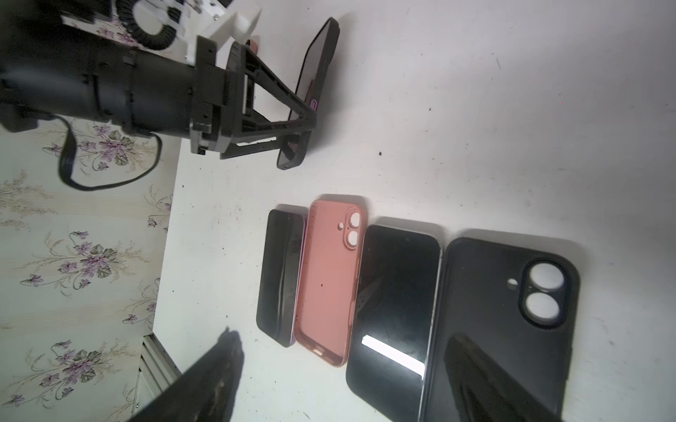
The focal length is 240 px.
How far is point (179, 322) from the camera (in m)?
0.47
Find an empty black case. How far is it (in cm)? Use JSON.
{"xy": [508, 310], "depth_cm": 15.8}
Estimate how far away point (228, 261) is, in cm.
38.0
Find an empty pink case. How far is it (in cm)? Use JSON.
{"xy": [331, 281], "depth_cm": 25.2}
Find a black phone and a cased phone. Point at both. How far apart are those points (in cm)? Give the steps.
Black phone: pixel (280, 278), depth ≈ 29.0 cm
Cased phone: pixel (321, 62), depth ≈ 25.0 cm
Difference across the image ≈ 23.1 cm
Depth difference = 29.0 − 25.0 = 4.0 cm
Straight-line distance = √(difference across the image² + depth difference²) = √(23.1² + 4.0²) = 23.4 cm
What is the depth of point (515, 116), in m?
0.17
